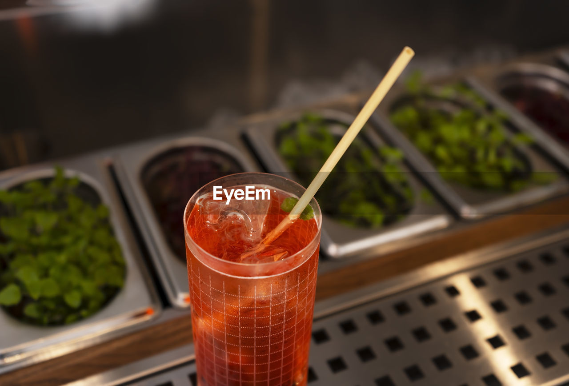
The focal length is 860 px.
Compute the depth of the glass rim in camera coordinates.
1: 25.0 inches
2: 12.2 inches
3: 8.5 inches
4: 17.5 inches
4
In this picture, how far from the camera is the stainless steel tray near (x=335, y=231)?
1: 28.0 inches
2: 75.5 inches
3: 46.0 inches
1
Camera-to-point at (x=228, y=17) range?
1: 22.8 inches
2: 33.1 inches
2
